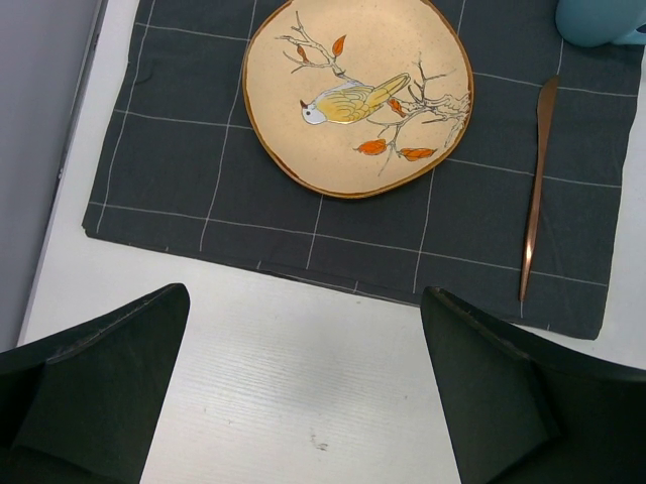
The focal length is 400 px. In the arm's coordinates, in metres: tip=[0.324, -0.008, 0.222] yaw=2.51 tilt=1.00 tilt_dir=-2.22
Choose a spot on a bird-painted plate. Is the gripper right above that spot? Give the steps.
Bird-painted plate: pixel (357, 85)
Going straight down, the gripper lands at: (310, 294)
Offset right in the image ~ 0.043 m
Offset up in the image ~ 0.189 m
Image right, in the arm's axes = (cos(yaw), sin(yaw)) = (cos(2.51), sin(2.51)) = (-0.807, 0.590)
Image up, in the arm's axes = (-sin(yaw), cos(yaw)) = (-0.590, -0.807)
Move = offset right * image right + offset up * image up = 0.043 * (-0.807, 0.590) + 0.189 * (-0.590, -0.807) = (-0.146, -0.127) m
Target = tip + move = (0.324, -0.008) + (-0.146, -0.127) = (0.178, -0.135) m
Length of the move = sqrt((-0.146)**2 + (-0.127)**2) = 0.194 m
Lined up (within 0.02 m)? 0.194 >= 0.02, so no
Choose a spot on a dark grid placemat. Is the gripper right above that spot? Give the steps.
Dark grid placemat: pixel (189, 186)
Going straight down, the gripper lands at: (310, 294)
Offset right in the image ~ -0.110 m
Offset up in the image ~ 0.098 m
Image right, in the arm's axes = (cos(yaw), sin(yaw)) = (cos(2.51), sin(2.51)) = (-0.807, 0.590)
Image up, in the arm's axes = (-sin(yaw), cos(yaw)) = (-0.590, -0.807)
Move = offset right * image right + offset up * image up = -0.110 * (-0.807, 0.590) + 0.098 * (-0.590, -0.807) = (0.031, -0.144) m
Target = tip + move = (0.324, -0.008) + (0.031, -0.144) = (0.355, -0.152) m
Length of the move = sqrt(0.031**2 + (-0.144)**2) = 0.147 m
Lined up (within 0.02 m)? 0.147 >= 0.02, so no
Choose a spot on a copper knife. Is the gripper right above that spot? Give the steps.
Copper knife: pixel (548, 91)
Going straight down, the gripper lands at: (310, 294)
Offset right in the image ~ 0.221 m
Offset up in the image ~ 0.186 m
Image right, in the arm's axes = (cos(yaw), sin(yaw)) = (cos(2.51), sin(2.51)) = (-0.807, 0.590)
Image up, in the arm's axes = (-sin(yaw), cos(yaw)) = (-0.590, -0.807)
Move = offset right * image right + offset up * image up = 0.221 * (-0.807, 0.590) + 0.186 * (-0.590, -0.807) = (-0.288, -0.020) m
Target = tip + move = (0.324, -0.008) + (-0.288, -0.020) = (0.036, -0.028) m
Length of the move = sqrt((-0.288)**2 + (-0.020)**2) = 0.289 m
Lined up (within 0.02 m)? 0.289 >= 0.02, so no
